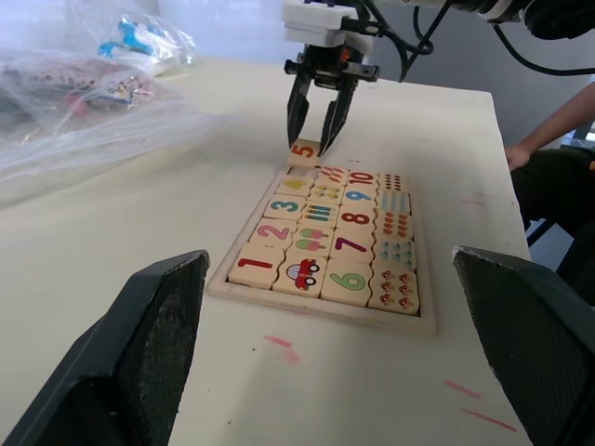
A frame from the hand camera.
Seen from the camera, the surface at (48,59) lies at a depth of 477 millimeters.
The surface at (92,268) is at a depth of 230 millimeters.
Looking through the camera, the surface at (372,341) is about 194 millimeters away.
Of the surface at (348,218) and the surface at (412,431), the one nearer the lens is the surface at (412,431).
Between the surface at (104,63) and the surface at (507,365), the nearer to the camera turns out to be the surface at (507,365).
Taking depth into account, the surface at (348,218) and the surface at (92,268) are 179 millimeters apart.
